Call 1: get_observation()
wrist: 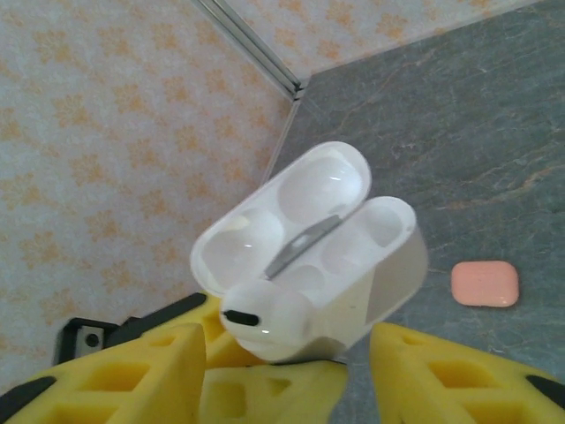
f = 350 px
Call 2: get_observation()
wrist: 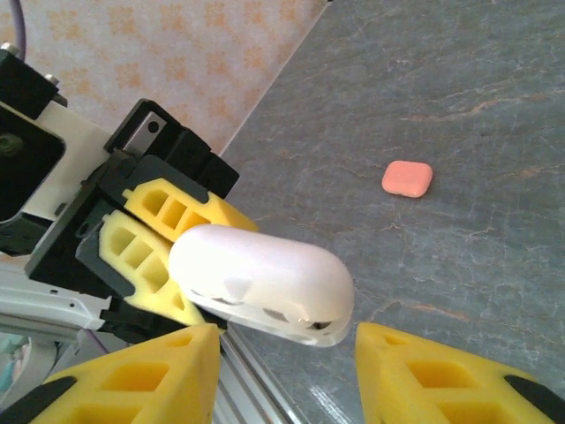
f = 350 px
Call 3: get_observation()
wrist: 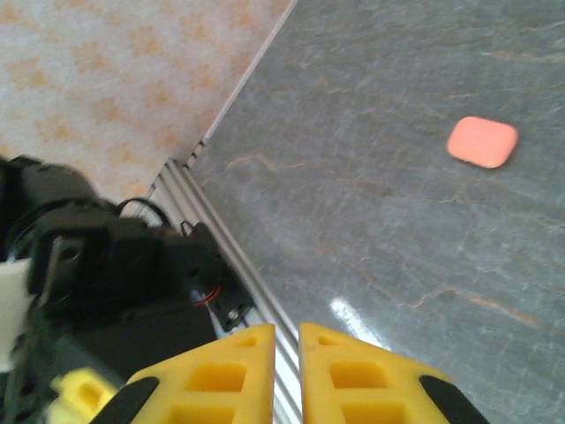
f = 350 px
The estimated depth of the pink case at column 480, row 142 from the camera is 341 mm.
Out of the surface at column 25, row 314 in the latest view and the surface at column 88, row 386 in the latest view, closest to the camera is the surface at column 88, row 386 in the latest view.
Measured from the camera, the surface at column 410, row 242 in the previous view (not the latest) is 405 mm away.
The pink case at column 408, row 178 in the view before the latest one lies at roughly 423 mm from the camera.
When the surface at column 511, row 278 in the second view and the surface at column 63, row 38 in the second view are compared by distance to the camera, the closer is the surface at column 511, row 278 in the second view.
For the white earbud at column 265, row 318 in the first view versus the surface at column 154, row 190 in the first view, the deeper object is the surface at column 154, row 190 in the first view.
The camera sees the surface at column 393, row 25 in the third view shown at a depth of 466 mm.
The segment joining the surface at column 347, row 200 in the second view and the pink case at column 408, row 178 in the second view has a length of 95 mm.
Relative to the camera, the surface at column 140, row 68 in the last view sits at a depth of 623 mm.
